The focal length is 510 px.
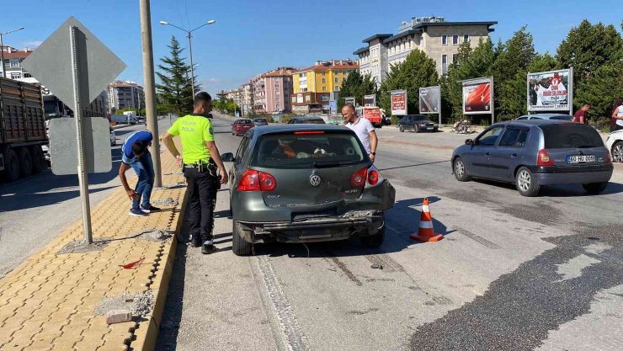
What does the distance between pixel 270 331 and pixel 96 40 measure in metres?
3.96

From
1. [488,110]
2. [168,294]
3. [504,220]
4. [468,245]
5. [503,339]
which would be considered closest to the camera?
[503,339]

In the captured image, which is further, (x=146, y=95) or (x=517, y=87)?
(x=517, y=87)

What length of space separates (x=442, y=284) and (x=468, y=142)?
24.2ft

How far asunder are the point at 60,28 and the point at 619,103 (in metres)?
16.1

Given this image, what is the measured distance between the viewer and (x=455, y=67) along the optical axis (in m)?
48.4

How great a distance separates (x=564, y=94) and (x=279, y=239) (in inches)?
1056

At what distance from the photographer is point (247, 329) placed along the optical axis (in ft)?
13.2

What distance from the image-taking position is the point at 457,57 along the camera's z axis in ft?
171

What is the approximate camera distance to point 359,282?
16.7 ft

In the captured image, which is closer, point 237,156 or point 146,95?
point 237,156

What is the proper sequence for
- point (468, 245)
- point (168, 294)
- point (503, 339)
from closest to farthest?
1. point (503, 339)
2. point (168, 294)
3. point (468, 245)

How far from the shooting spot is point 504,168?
1047cm

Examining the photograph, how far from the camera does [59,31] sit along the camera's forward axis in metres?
5.58

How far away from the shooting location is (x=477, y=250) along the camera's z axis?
6172 millimetres

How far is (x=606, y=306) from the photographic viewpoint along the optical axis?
4273mm

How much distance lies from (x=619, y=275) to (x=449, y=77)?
47.5 meters

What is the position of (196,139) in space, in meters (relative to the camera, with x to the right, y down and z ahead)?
(-1.40, -0.44, 6.19)

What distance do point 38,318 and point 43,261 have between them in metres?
1.99

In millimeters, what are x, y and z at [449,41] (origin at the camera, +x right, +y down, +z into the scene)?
(21036, -20457, 77875)

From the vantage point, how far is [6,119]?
15461 mm

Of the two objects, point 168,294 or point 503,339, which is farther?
point 168,294

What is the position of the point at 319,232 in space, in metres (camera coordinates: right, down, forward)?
(0.09, 0.63, 5.58)
